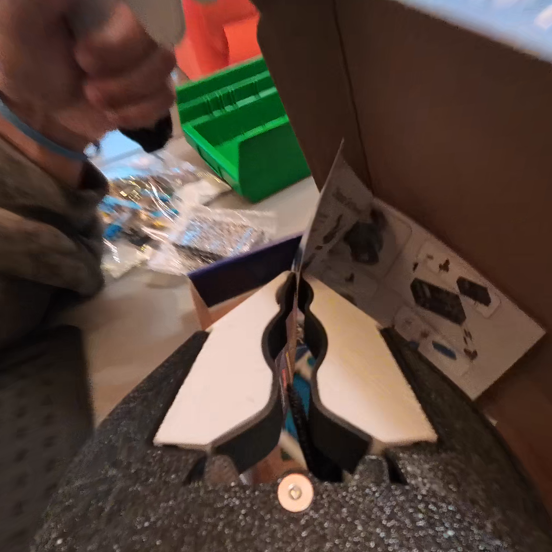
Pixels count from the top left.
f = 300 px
Q: Tell me the distance from the camera to the point at (5,126). Use millimeters.
A: 236
Q: Please report the distance between the lens and the point at (207,124). Use millimeters.
A: 548
Q: Order the point at (37,96) and the point at (127,356) by distance to the camera: which is closest?
A: point at (37,96)
Q: Going by depth from the camera, is the point at (485,98) the nearer one relative to the point at (152,426)? Reply YES or NO.
A: NO
Q: What is the depth value of the point at (331,39)? Use millimeters.
A: 193
Q: I'd like to know the distance between the point at (37,96) and the point at (207,124). Use millimeters.
A: 372
Q: How far is the point at (152,426) from the point at (331,39)? Use millimeters.
A: 226
